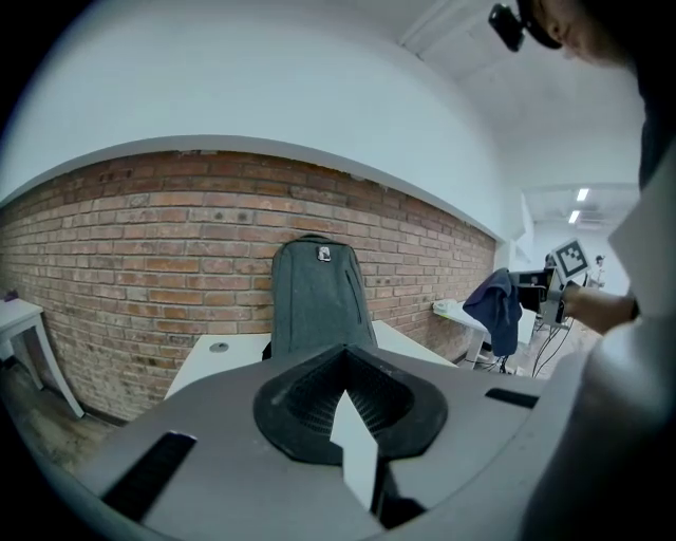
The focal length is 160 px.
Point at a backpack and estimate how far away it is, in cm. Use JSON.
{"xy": [317, 302], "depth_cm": 39.5}
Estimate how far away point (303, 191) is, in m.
0.570
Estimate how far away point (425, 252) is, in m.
0.883
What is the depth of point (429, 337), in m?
1.014
